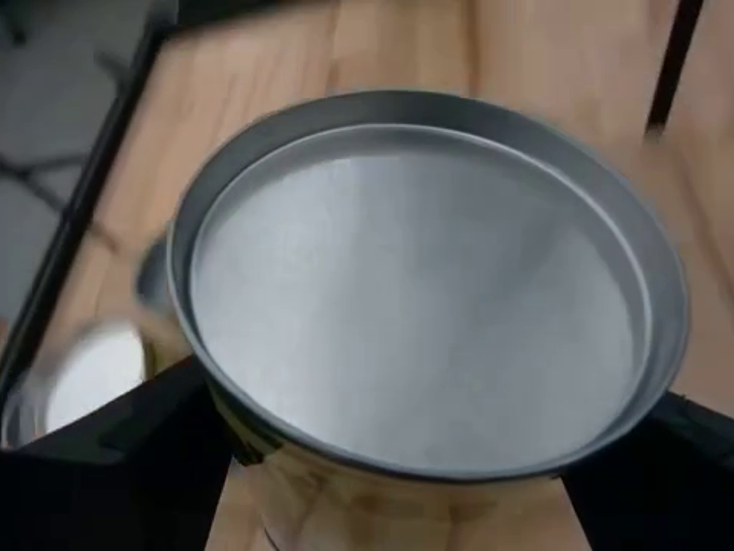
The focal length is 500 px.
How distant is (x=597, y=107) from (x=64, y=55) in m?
3.203

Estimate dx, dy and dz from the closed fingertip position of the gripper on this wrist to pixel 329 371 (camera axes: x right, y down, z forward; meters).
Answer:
(-0.013, -0.005, -0.033)

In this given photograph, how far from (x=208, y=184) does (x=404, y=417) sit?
58 millimetres

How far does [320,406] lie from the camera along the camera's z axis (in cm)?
7.3

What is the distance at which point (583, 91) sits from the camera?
15.15 inches

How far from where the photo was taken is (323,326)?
0.081 m

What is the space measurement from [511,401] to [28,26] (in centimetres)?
402.2

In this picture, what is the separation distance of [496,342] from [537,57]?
40.4 cm

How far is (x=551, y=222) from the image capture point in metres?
0.098

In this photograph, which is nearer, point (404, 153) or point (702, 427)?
point (702, 427)

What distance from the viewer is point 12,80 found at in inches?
109.35

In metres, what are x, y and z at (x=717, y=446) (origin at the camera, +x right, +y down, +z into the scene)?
(0.044, 0.021, 0.063)

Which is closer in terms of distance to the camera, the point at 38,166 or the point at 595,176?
the point at 595,176

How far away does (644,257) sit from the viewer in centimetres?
9.1

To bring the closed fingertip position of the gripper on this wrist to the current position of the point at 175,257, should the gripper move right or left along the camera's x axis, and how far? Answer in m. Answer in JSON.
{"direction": "left", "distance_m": 0.040}

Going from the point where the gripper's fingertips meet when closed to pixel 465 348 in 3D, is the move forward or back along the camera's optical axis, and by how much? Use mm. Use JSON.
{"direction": "back", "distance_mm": 29}

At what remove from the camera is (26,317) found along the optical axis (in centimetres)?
44.0

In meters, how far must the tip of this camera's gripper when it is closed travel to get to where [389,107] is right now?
0.059

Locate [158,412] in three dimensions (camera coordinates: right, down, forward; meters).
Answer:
(-0.029, 0.019, 0.068)

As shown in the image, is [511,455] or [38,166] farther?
[38,166]

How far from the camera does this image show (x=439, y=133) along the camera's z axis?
4.50 inches

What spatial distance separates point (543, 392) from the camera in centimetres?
7.6

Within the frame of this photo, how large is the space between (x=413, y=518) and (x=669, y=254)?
0.062 m

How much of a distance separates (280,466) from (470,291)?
0.043 meters

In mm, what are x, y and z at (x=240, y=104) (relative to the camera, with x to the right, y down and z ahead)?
(-132, -177, 512)

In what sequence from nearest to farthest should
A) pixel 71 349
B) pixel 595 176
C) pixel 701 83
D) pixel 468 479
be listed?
pixel 468 479
pixel 595 176
pixel 71 349
pixel 701 83

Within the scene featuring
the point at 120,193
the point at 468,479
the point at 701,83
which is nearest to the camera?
the point at 468,479
